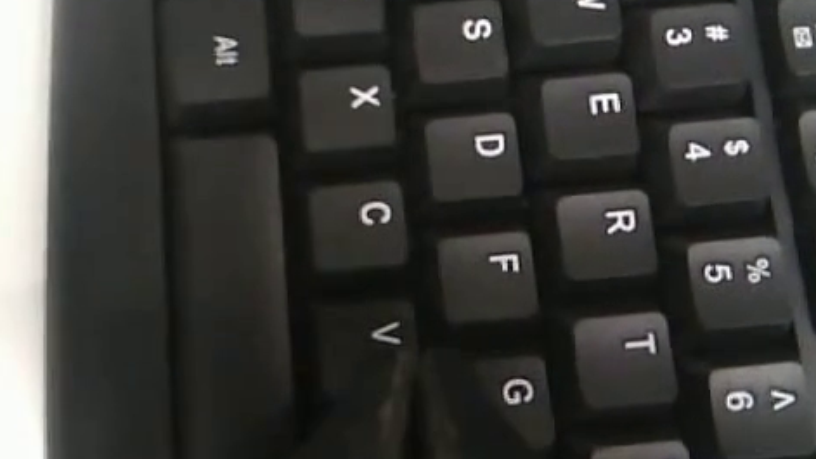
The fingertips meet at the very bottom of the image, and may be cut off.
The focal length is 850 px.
How far are the fingers' ends from the keyboard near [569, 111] in inches? Format: JSON
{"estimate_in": 2.3}

